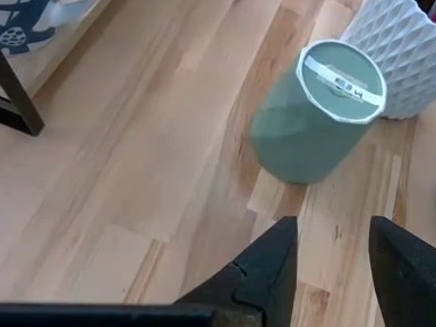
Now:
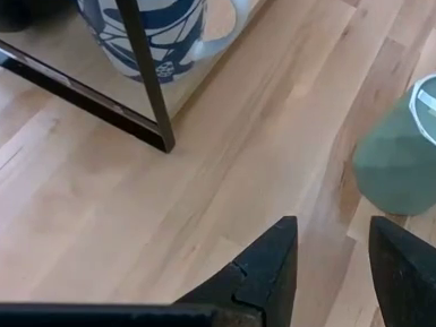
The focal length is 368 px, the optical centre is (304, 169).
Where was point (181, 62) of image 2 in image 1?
[35, 29]
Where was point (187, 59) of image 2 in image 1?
[42, 25]
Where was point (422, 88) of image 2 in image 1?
[310, 55]
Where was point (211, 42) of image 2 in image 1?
[71, 5]
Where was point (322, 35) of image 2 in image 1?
[211, 1]
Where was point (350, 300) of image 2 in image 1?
hidden
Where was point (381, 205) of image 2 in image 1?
[281, 175]
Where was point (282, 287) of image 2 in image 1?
on the gripper
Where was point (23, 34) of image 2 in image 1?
out of view
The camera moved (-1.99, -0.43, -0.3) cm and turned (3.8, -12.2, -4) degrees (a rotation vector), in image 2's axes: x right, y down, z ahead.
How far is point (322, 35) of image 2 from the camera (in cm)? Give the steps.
In image 1: (211, 1)
Lens distortion: small
With the camera's turn undone = (211, 1) rotated by (-3.8, 12.2, 4) degrees = (303, 31)
Disparity in x = 303 - 322 = -19 px
Pixels from centre = 303 - 304 = -1 px
Depth = (focal length * move right - pixels from centre * move ahead) / disparity = (368 * (-1.99) - (-1) * (-0.3)) / (-19) = (-732.32 - 0.3) / (-19) = -732.62 / (-19) = 38.6 cm
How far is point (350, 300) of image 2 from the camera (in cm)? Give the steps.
In image 1: hidden, so can't triangulate
Estimated depth ≈ 28.3 cm
